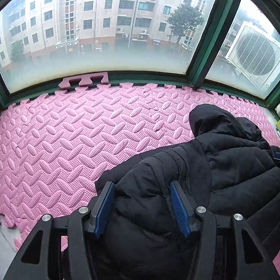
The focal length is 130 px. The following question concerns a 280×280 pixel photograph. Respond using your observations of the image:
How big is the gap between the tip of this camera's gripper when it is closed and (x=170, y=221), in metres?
0.048

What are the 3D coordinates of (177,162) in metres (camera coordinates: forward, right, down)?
(0.130, 0.039, 0.022)

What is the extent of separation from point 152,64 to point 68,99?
0.846 ft

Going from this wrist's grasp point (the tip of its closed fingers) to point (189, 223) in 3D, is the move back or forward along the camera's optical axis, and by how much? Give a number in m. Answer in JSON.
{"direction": "back", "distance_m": 0.067}

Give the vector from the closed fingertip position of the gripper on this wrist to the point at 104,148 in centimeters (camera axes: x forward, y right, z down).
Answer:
(10.6, -6.6, -2.8)

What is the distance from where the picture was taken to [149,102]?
1.029 feet

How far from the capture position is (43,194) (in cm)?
17.5

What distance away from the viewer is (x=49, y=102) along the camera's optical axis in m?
0.288

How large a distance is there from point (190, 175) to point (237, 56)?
51.3 cm

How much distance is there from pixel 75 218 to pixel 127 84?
0.342m

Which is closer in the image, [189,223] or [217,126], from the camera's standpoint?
[189,223]

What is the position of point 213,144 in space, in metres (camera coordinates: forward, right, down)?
(0.149, 0.092, 0.005)

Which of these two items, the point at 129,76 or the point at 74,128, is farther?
the point at 129,76

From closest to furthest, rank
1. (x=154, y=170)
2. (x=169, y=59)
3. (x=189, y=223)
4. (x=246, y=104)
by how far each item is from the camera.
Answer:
1. (x=189, y=223)
2. (x=154, y=170)
3. (x=169, y=59)
4. (x=246, y=104)

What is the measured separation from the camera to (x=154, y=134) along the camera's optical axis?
0.868 feet

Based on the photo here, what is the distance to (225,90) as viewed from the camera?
45.2 centimetres

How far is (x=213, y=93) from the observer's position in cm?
40.5

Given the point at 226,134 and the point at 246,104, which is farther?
the point at 246,104

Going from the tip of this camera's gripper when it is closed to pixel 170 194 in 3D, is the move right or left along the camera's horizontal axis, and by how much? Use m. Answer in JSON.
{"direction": "right", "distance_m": 0.027}

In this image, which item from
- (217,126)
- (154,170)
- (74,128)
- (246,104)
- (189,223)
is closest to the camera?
(189,223)

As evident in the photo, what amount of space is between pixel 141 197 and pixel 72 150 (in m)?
0.175

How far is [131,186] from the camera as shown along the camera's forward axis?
119 millimetres

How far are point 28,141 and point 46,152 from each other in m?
0.072

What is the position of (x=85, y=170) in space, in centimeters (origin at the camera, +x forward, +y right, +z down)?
(21.2, -9.5, 5.0)

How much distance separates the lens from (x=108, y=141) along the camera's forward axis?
24.3cm

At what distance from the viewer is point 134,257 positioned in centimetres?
7.9

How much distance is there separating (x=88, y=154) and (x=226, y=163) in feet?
0.715
